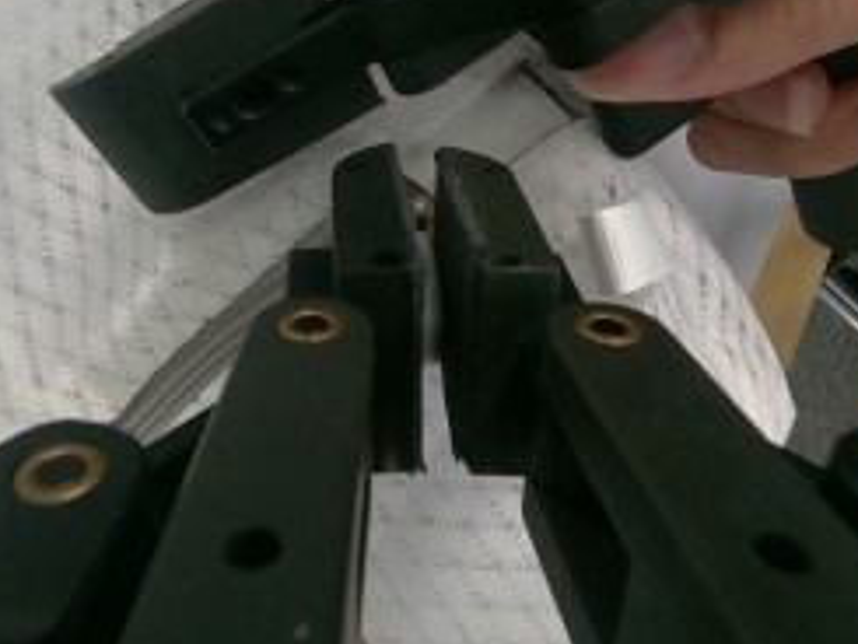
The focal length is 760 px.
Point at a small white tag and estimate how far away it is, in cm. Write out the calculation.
Pixel: (628, 239)
Edge pixels: (607, 208), (646, 286)
Span in the image = √((646 − 607)² + (286 − 208)²) = 87 px
Real span ≈ 1.6 cm
Distance = focal length × real span / span in the image = 760 × 1.6 / 87 = 14.0 cm
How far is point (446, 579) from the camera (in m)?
0.149
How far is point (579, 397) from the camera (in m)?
0.067
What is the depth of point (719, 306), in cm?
15.2
